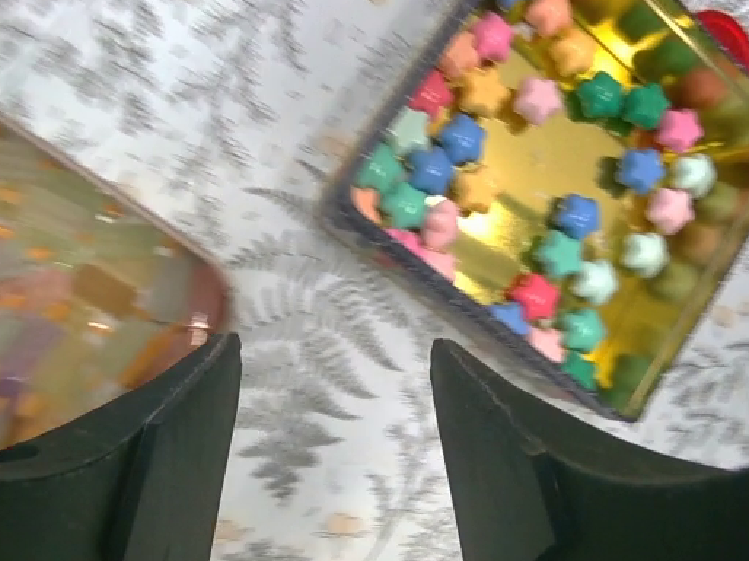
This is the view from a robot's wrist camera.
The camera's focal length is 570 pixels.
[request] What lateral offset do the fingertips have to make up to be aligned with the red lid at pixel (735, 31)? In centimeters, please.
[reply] About 22.0 cm to the right.
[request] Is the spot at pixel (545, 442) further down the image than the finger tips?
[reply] Yes.
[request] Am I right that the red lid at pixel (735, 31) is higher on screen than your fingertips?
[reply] Yes.
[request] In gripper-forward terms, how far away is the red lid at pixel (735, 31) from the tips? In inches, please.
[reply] It's 8.9 in.
